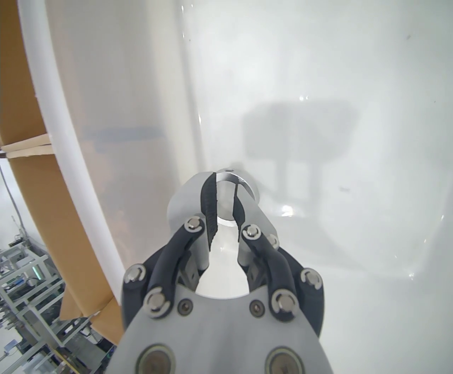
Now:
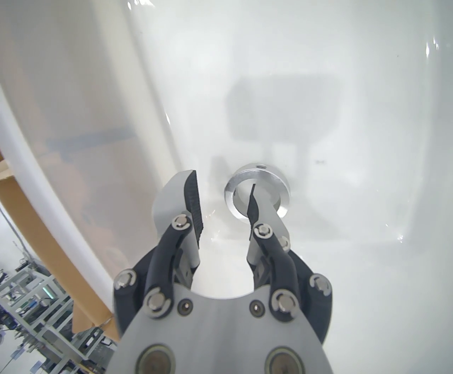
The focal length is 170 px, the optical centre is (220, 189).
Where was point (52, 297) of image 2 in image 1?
[40, 278]
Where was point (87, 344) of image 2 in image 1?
[66, 331]
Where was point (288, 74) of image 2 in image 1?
[327, 101]
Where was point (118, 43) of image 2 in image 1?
[165, 46]
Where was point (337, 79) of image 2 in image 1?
[374, 114]
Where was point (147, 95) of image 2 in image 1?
[184, 100]
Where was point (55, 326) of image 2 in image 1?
[37, 307]
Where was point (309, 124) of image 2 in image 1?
[340, 152]
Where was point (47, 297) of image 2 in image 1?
[35, 277]
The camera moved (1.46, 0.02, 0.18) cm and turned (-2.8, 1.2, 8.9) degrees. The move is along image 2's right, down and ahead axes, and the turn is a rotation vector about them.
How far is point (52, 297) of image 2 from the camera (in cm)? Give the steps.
Match in image 1: (40, 278)
Lens distortion: too large to triangulate
Depth ≈ 263.2 cm
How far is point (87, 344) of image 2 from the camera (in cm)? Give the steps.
Match in image 1: (66, 331)
Lens distortion: too large to triangulate
Depth ≈ 300.2 cm
